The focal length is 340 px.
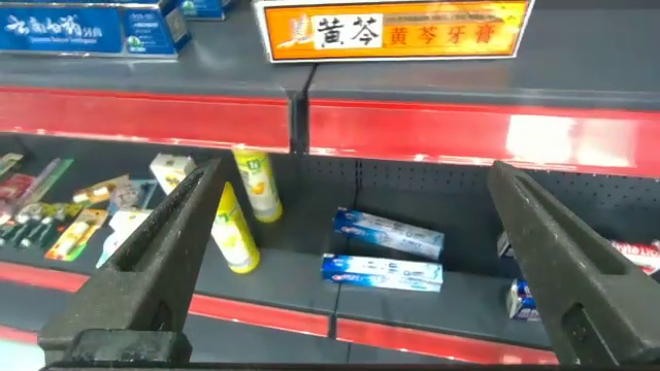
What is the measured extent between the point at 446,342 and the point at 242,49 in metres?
0.489

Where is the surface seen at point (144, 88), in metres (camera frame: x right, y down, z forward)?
(-0.142, -0.078, 0.257)

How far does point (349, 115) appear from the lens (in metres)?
0.231

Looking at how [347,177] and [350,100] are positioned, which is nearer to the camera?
[350,100]

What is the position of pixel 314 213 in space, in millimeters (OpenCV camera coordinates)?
(-31, 48, 678)

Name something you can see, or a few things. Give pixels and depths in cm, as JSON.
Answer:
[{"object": "red edge strip", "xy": [414, 130], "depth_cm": 22.6}]

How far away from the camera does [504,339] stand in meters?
0.507

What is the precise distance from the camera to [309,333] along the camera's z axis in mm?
546

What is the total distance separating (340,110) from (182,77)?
0.425 feet

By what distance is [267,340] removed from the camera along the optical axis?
1.813ft

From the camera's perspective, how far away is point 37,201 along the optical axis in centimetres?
75.6

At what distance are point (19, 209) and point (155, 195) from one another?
32.4 cm

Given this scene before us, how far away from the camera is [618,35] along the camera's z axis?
0.249m

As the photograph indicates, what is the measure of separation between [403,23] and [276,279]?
1.547 ft

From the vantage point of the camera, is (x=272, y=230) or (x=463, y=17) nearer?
(x=463, y=17)

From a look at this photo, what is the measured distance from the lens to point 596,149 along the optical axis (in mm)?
207

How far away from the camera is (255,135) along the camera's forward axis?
0.255m
